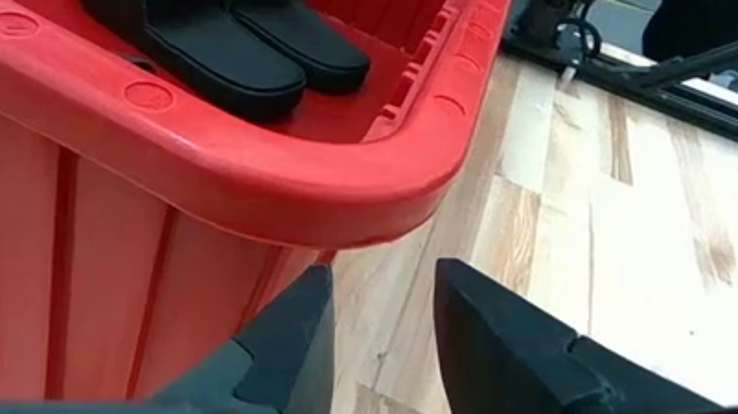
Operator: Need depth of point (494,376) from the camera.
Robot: 7.9cm
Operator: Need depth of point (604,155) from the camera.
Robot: 62.7cm
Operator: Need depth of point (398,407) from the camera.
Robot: 32.8cm
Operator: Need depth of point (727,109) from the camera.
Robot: 78.4cm
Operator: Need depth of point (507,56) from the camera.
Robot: 76.5cm
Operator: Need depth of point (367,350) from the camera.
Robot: 35.0cm
